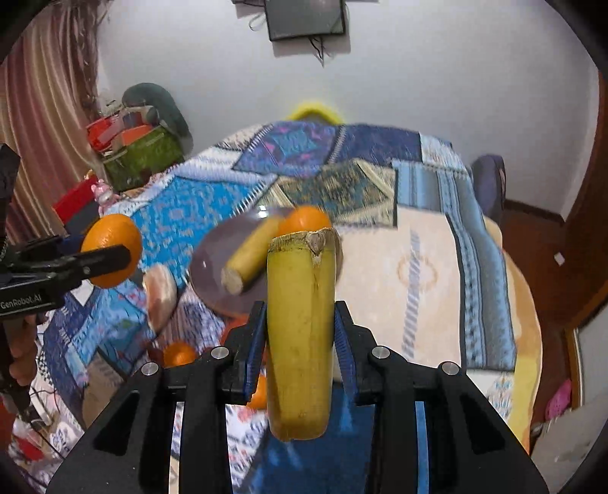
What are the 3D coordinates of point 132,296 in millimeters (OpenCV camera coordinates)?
(-241, 65, 279)

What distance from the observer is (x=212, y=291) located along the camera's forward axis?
26.2cm

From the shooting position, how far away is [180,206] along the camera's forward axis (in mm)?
410

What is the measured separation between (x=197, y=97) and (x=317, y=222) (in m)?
1.52

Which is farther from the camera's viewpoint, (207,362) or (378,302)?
(378,302)

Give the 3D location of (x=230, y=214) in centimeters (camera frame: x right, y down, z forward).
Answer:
(-10.9, -6.2, 37.3)

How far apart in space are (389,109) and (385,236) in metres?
1.11

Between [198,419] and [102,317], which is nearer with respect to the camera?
[198,419]

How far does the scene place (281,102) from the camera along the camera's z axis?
1160 millimetres

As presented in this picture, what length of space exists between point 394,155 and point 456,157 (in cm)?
15.3

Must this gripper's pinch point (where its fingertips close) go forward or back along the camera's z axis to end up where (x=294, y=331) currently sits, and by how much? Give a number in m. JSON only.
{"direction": "back", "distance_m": 0.036}

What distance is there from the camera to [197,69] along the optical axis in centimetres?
104.7

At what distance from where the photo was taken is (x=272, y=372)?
0.09 metres

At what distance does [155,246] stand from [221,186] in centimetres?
19.2

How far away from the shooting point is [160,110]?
1158 millimetres

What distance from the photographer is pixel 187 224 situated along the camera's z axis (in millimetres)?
370

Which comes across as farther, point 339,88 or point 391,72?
point 339,88

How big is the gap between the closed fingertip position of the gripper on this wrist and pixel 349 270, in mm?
160

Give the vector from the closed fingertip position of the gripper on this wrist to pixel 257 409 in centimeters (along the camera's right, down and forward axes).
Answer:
(-3.5, 10.0, 4.0)

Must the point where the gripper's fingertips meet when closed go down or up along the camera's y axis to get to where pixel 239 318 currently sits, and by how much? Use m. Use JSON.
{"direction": "down", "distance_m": 0.028}

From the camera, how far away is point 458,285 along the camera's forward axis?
9.27 inches

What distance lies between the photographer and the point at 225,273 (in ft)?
0.83

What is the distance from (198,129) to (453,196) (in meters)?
1.60

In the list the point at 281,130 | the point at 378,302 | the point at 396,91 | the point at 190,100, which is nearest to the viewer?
the point at 378,302

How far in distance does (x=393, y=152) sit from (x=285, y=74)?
3.262 feet

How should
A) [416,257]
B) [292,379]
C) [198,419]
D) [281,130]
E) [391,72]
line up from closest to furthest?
[198,419] → [292,379] → [416,257] → [281,130] → [391,72]

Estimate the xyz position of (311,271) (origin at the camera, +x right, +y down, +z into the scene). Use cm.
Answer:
(0.6, 0.8, 9.6)
